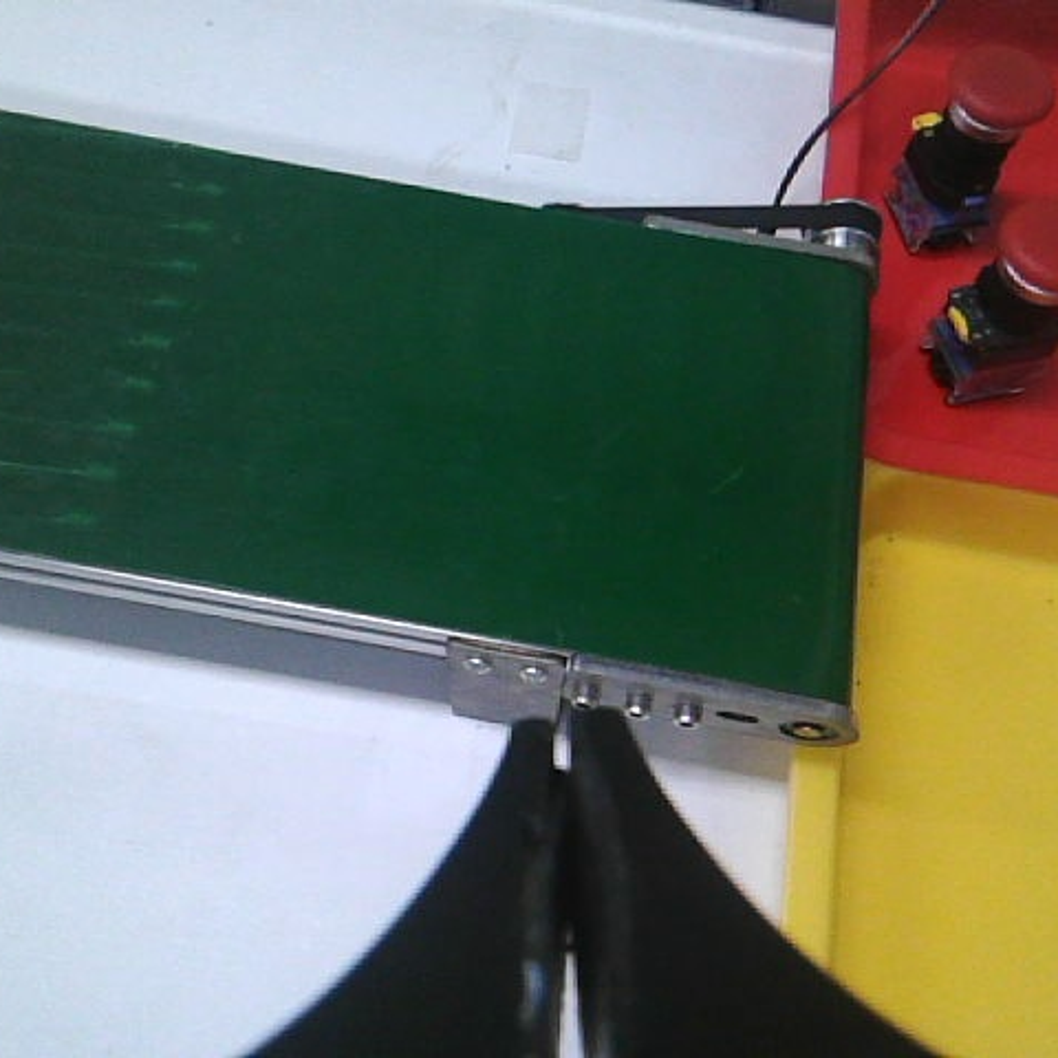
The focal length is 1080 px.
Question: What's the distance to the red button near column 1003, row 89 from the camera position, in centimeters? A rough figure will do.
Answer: 39 cm.

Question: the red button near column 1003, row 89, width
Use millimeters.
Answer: 37 mm.

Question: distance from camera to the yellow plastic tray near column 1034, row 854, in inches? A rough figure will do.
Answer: 14 in.

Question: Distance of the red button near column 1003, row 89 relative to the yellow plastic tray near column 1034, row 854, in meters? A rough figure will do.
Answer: 0.26 m.

